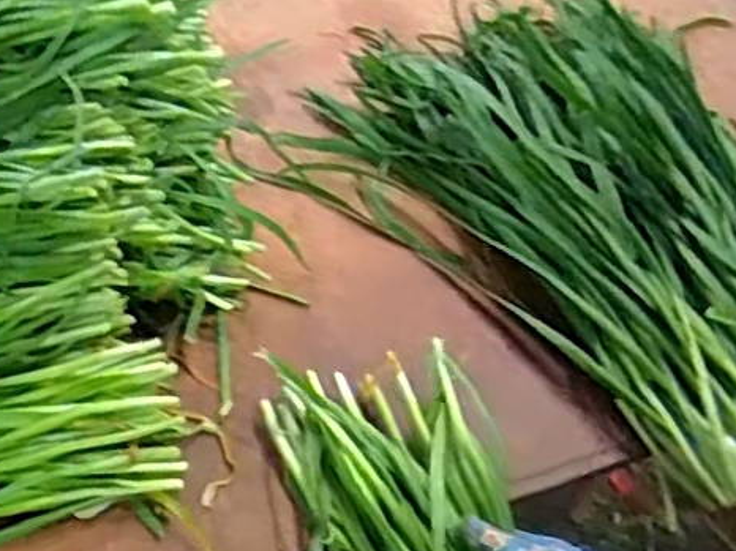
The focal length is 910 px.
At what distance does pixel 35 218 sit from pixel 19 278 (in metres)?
0.038

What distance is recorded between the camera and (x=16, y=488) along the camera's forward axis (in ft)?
1.672

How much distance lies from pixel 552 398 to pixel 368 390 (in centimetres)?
12.1

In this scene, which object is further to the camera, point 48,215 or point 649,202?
point 649,202

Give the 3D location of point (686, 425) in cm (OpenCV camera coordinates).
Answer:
(18.8, 9.2, 58.3)

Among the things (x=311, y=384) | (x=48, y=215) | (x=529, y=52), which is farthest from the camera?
(x=529, y=52)

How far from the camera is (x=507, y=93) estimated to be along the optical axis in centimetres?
73.3

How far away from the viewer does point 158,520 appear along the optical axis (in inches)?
20.96

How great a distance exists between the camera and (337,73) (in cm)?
79.2

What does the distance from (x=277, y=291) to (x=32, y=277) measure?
0.600 ft

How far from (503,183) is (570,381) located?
6.06 inches

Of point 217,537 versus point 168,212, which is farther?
point 168,212

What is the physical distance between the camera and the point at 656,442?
1.938 feet

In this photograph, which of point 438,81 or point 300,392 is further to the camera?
point 438,81

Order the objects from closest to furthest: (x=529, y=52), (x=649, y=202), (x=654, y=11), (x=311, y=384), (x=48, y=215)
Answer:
(x=48, y=215) < (x=311, y=384) < (x=649, y=202) < (x=529, y=52) < (x=654, y=11)

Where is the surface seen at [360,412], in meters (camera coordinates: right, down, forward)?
(-0.006, 0.085, 0.563)

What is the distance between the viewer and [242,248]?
622mm

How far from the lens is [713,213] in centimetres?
64.6

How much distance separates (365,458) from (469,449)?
66 millimetres

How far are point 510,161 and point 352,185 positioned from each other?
11.8cm

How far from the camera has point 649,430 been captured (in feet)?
1.936

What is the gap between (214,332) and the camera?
2.035ft

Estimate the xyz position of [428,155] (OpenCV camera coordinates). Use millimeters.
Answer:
(43, -90, 719)
